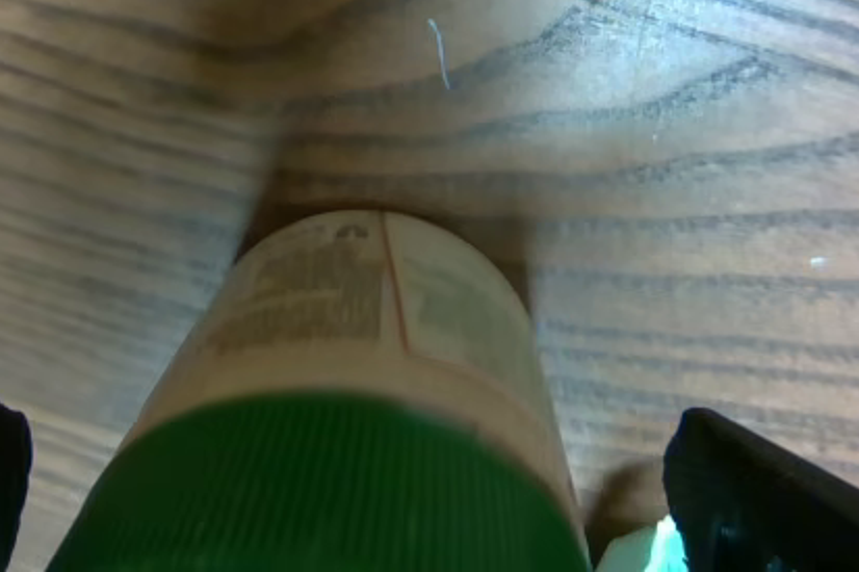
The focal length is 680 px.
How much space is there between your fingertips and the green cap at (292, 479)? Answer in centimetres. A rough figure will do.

3

